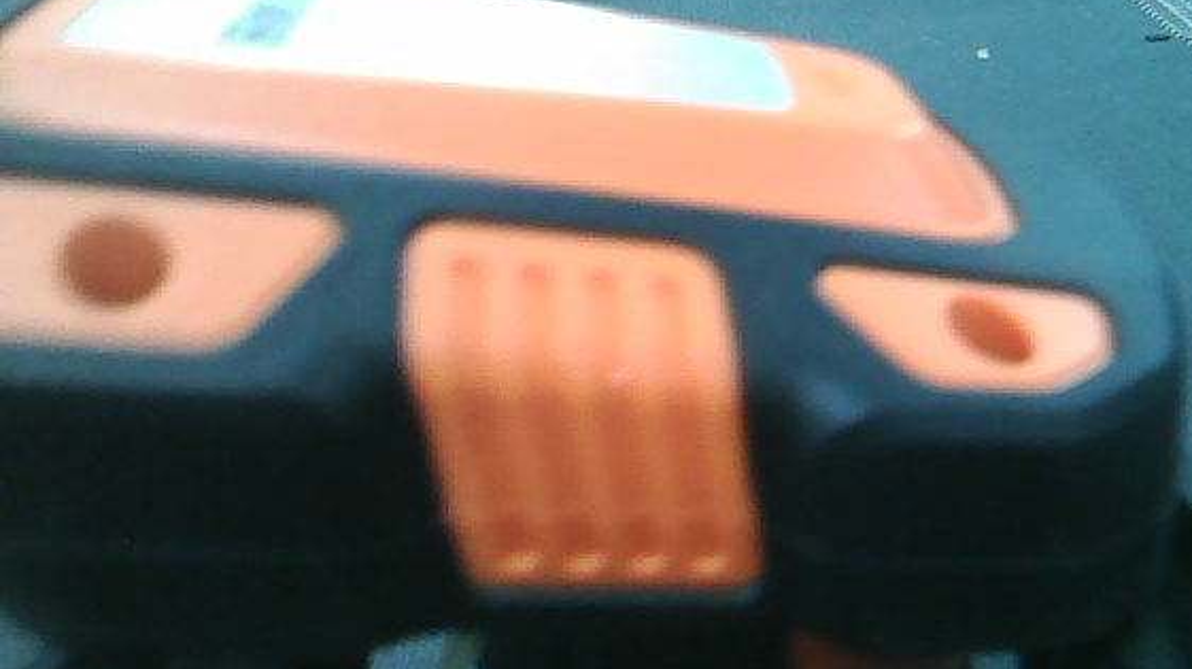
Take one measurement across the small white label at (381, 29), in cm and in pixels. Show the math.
Real span ≈ 5.5 cm
Endpoints: (99, 1), (782, 69)
Apparent span = sqrt((782 - 99)^2 + (69 - 1)^2) = 686 px
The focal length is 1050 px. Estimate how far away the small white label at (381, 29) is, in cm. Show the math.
Distance = focal length * real span / apparent span = 1050 * 5.5 / 686 = 8.4 cm
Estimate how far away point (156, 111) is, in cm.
6.9
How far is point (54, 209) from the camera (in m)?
0.062
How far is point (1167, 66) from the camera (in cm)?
52.0
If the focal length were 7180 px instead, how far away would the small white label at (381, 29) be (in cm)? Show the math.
Distance = focal length * real span / apparent span = 7180 * 5.5 / 686 = 57.6 cm
